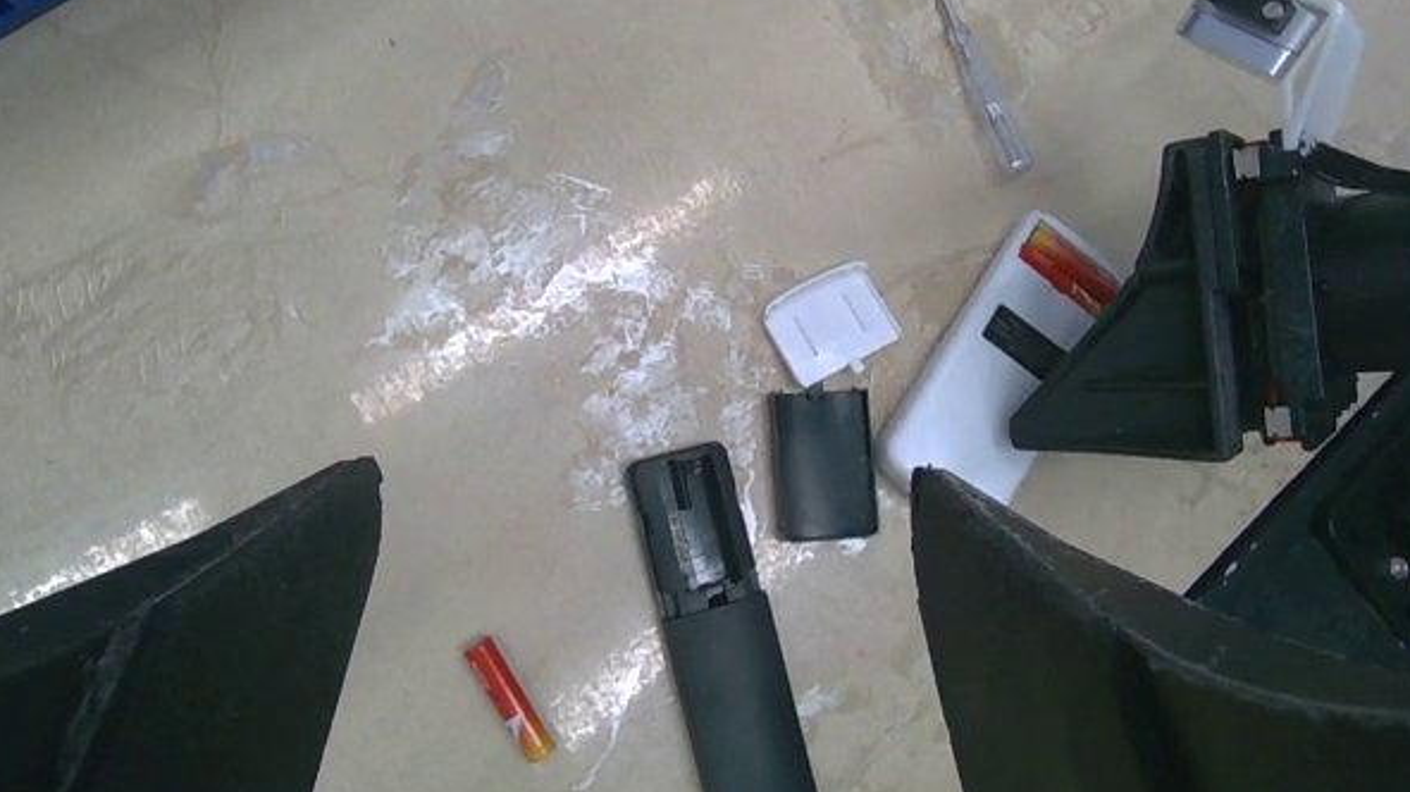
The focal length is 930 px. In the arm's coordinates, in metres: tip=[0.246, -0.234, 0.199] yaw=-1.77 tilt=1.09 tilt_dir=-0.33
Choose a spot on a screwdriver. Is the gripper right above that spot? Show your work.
Screwdriver: at (988, 99)
Going straight down, the gripper lands at: (538, 521)
Offset right in the picture ≈ 0.188 m
Offset up in the picture ≈ 0.181 m
Picture right, in the arm's axes = (cos(yaw), sin(yaw)) = (cos(-1.77), sin(-1.77)) = (-0.198, -0.980)
Picture up, in the arm's axes = (-sin(yaw), cos(yaw)) = (0.980, -0.198)
Move = offset right * picture right + offset up * picture up = 0.188 * (-0.198, -0.980) + 0.181 * (0.980, -0.198) = (0.140, -0.220) m
Target = tip + move = (0.246, -0.234) + (0.140, -0.220) = (0.386, -0.454) m
Distance to move = sqrt(0.140^2 + (-0.220)^2) = 0.261 m
Lined up (within 0.02 m)? 0.261 >= 0.02, so no
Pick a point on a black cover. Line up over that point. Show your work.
Black cover: at (824, 454)
Going straight down, the gripper lands at: (538, 521)
Offset right in the picture ≈ 0.105 m
Offset up in the picture ≈ 0.024 m
Picture right, in the arm's axes = (cos(yaw), sin(yaw)) = (cos(-1.77), sin(-1.77)) = (-0.198, -0.980)
Picture up, in the arm's axes = (-sin(yaw), cos(yaw)) = (0.980, -0.198)
Move = offset right * picture right + offset up * picture up = 0.105 * (-0.198, -0.980) + 0.024 * (0.980, -0.198) = (0.003, -0.108) m
Target = tip + move = (0.246, -0.234) + (0.003, -0.108) = (0.249, -0.342) m
Distance to move = sqrt(0.003^2 + (-0.108)^2) = 0.108 m
Lined up already (within 0.02 m)? 0.108 >= 0.02, so no
